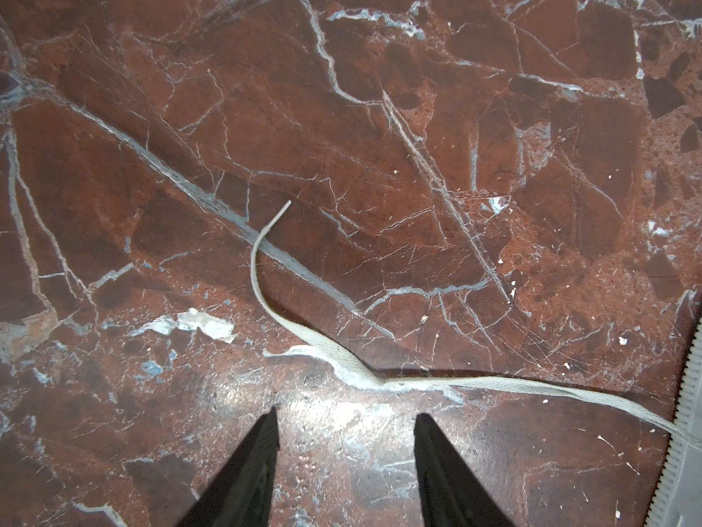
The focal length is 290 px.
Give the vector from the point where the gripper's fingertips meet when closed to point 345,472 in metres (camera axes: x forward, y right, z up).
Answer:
(0.088, -0.001, -0.069)

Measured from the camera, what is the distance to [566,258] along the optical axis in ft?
0.628

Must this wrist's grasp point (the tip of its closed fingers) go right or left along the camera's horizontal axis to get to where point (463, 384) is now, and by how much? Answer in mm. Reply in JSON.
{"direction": "right", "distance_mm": 73}

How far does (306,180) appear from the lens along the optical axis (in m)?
0.168

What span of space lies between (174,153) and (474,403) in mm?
225

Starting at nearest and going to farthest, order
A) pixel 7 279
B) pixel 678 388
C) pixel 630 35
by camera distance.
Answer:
pixel 7 279
pixel 630 35
pixel 678 388

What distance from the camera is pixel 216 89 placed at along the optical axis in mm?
159

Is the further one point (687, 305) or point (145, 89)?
point (687, 305)

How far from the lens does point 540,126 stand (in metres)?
0.183

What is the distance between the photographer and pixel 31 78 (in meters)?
0.147

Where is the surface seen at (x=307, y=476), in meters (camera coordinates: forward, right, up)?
(0.179, -0.027, -0.120)

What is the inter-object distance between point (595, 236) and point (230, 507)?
233 millimetres

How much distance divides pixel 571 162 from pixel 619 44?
0.243ft

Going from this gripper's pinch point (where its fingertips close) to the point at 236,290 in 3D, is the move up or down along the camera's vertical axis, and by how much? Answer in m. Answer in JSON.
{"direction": "up", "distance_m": 0.036}

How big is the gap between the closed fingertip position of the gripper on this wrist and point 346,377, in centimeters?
8.5

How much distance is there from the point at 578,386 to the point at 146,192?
0.287 metres

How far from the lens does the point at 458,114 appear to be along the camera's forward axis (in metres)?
0.176

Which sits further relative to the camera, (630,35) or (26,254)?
(630,35)

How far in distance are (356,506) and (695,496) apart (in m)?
0.214

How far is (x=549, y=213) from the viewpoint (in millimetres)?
188

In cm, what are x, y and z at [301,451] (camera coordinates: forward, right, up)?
(17.8, -3.0, -10.5)

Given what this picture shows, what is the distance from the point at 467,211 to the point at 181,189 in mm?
165

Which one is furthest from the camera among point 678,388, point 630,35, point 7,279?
point 678,388

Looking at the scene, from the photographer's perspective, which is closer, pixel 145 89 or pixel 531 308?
pixel 145 89

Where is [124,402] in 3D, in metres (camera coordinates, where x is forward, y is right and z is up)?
(0.163, -0.127, -0.073)

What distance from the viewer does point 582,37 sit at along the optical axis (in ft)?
0.600

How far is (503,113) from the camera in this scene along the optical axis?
0.180 metres
